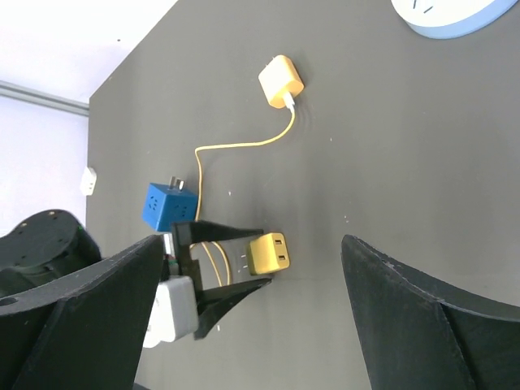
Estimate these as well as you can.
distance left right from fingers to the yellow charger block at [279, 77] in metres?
0.026m right.
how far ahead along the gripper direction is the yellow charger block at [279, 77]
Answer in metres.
0.257m.
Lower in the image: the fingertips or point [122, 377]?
Point [122, 377].
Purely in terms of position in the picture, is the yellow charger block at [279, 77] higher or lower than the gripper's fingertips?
Higher.
